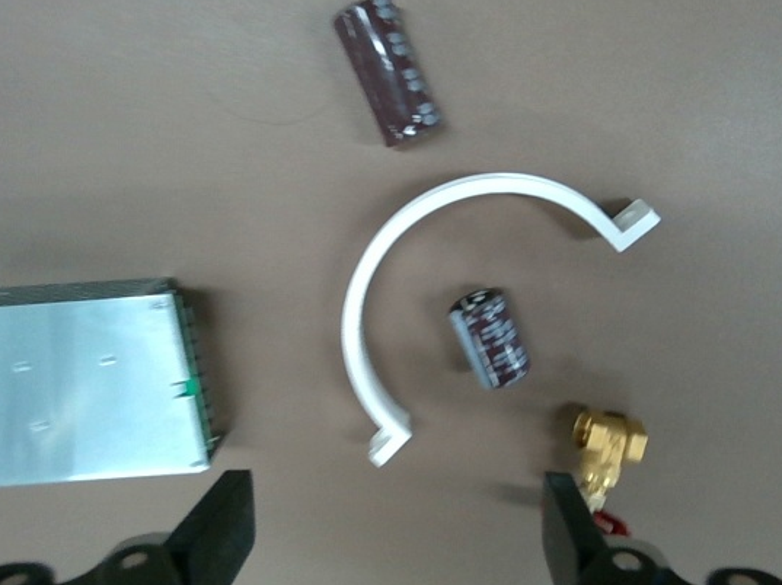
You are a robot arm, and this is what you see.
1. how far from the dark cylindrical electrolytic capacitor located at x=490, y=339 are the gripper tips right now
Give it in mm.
138 mm
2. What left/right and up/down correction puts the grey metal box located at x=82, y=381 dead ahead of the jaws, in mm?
163 mm to the left, 10 mm up
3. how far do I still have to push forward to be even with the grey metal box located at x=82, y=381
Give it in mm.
113 mm
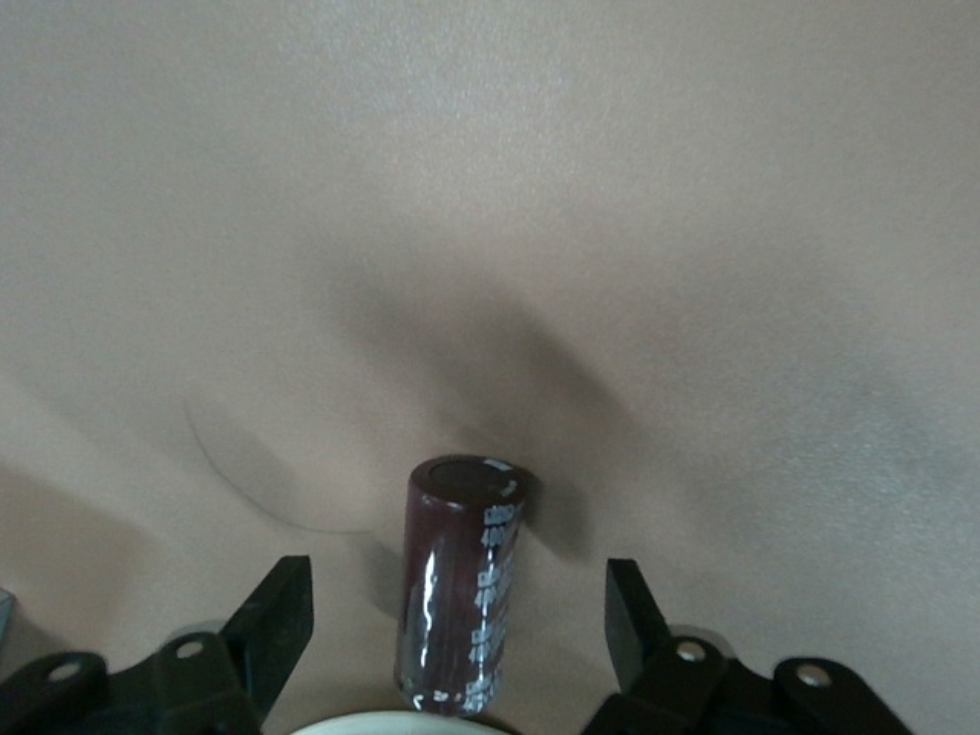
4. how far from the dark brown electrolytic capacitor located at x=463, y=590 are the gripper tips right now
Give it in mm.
23 mm
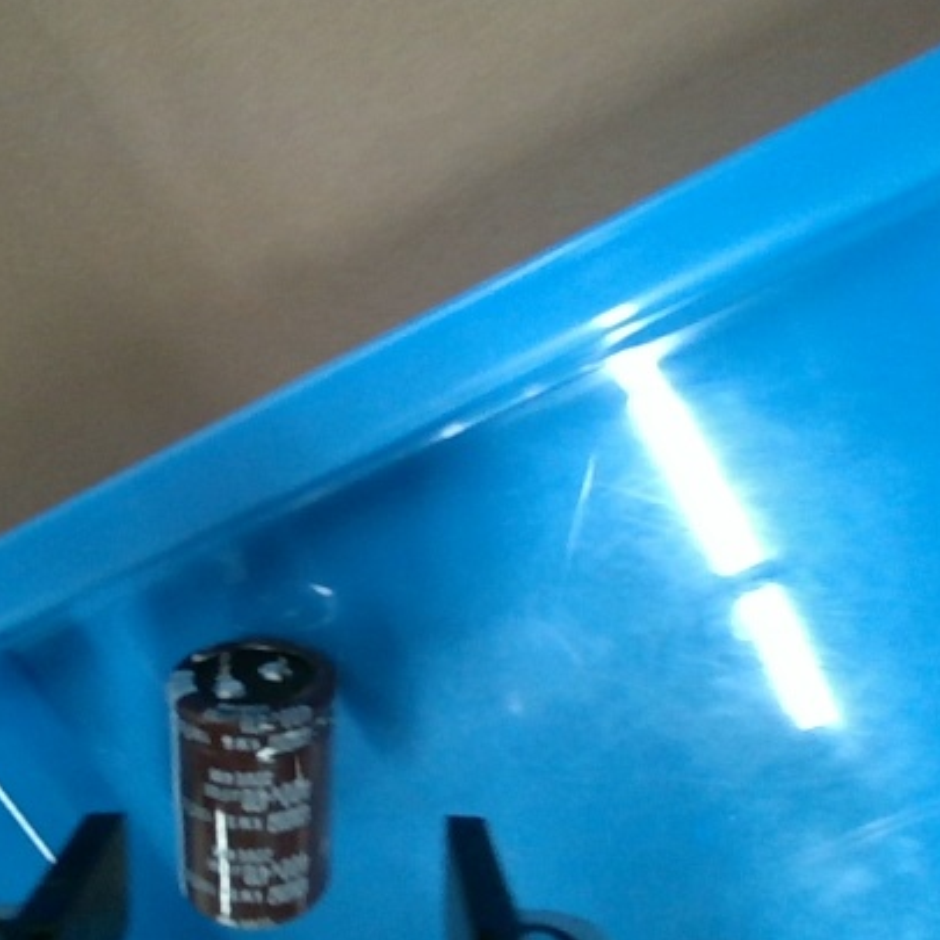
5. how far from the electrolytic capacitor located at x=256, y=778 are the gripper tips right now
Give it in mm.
35 mm
